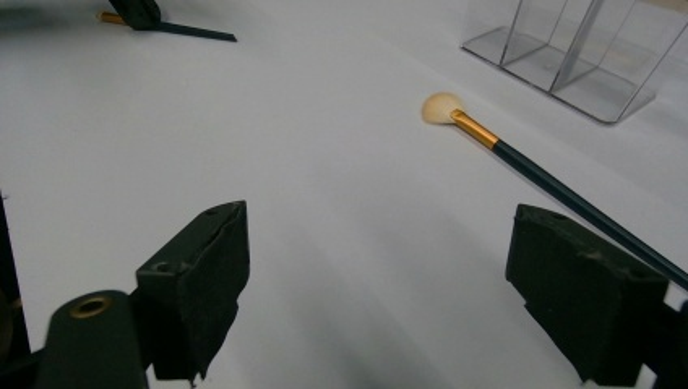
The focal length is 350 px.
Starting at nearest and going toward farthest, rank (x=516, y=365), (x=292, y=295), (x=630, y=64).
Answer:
(x=516, y=365), (x=292, y=295), (x=630, y=64)

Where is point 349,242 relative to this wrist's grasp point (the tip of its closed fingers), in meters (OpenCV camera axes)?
(-0.006, 0.016, 0.056)

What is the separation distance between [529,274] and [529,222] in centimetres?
1.3

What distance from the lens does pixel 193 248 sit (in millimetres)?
71

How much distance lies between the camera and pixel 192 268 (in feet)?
0.216

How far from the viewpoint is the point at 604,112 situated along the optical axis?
0.715 feet

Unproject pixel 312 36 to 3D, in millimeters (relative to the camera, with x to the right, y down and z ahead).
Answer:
(-27, -137, 303)

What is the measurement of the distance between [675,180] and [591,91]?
0.069 m

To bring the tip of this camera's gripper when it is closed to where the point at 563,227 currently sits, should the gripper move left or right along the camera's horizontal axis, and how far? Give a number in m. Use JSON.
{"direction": "right", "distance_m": 0.042}

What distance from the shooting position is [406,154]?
0.205 m

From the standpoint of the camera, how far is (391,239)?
0.168m

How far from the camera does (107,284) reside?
0.161 meters

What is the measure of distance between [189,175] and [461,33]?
0.741ft

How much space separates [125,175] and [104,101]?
91 mm

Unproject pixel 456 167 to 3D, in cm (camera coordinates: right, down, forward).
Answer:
(6.3, -1.5, 19.6)

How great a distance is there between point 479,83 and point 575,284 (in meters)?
0.204

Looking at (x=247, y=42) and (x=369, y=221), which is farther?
(x=247, y=42)

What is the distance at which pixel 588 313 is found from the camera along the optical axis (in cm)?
7.1

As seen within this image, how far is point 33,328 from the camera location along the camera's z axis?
0.491 ft

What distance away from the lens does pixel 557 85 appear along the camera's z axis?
228mm

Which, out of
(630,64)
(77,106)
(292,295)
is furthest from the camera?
(77,106)

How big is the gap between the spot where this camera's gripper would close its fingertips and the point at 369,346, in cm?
5.8

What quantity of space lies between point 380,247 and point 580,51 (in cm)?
17.1

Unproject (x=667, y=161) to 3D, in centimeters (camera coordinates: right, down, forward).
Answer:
(18.1, -1.9, 19.6)

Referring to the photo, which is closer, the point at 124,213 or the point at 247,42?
the point at 124,213

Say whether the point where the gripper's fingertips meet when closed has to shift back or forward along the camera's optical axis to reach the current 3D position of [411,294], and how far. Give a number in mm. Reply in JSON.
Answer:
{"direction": "forward", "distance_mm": 38}

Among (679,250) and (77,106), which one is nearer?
(679,250)
